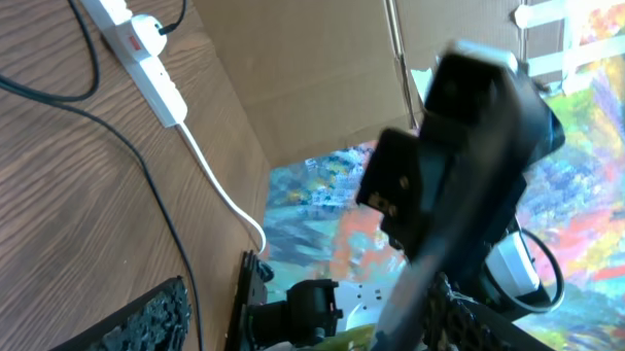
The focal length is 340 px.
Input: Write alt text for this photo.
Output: A tilted wide-angle view of a wood-grain surface with a white power strip and cables, beside black equipment and colourful painted sheets.
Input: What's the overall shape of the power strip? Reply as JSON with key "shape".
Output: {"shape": "long rectangular bar"}
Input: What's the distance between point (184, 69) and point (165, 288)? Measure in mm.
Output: 629 millimeters
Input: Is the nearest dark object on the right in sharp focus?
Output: No, it's blurry
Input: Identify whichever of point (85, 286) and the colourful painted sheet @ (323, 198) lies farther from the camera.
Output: the colourful painted sheet @ (323, 198)
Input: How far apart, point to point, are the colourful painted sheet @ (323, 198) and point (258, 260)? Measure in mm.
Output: 498 millimeters
